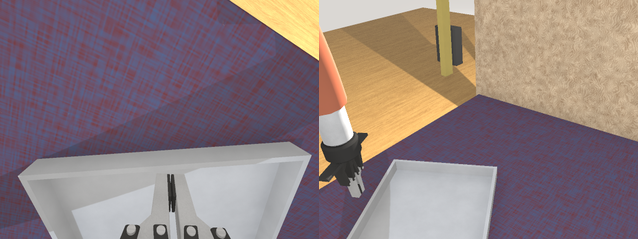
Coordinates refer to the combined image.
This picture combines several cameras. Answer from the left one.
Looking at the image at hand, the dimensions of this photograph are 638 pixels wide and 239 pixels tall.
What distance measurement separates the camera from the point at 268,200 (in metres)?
0.21

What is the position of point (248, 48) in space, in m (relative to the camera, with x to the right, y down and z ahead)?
(0.085, -0.067, 0.139)

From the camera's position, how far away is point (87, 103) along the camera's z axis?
0.500ft

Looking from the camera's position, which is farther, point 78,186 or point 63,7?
point 78,186

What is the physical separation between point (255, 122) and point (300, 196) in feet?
0.53

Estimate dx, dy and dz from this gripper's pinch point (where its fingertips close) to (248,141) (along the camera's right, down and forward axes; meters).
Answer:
(0.101, -0.024, 0.059)

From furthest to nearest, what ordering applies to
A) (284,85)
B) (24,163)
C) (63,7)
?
(24,163) → (284,85) → (63,7)

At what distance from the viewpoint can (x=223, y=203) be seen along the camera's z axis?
216 millimetres

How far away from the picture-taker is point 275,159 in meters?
0.16

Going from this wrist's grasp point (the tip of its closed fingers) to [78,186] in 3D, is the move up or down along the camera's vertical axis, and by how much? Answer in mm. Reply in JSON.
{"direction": "down", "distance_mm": 36}

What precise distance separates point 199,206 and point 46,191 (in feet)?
0.67

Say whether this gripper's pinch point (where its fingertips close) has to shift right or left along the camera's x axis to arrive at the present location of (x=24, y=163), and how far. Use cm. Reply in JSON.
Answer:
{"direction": "left", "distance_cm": 17.3}

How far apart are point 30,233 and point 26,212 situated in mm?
50

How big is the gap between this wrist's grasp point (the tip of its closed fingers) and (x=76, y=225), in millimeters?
198

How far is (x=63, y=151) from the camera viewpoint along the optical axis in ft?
0.57

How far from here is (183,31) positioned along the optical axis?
0.431 feet

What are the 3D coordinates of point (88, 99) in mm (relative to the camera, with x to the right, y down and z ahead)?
(-73, -20, 151)

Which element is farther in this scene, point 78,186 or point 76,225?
point 76,225

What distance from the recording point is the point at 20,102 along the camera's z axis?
149mm

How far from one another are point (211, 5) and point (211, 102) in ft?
0.28

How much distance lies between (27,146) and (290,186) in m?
0.32

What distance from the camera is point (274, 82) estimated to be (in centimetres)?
15.2

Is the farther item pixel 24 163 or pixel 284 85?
pixel 24 163

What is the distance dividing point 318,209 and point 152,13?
0.37 m

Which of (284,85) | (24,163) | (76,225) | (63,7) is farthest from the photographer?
(76,225)

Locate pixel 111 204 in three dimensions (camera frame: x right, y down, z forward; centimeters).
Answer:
(-6.9, 12.0, 20.6)

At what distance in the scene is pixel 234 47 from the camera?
138 mm
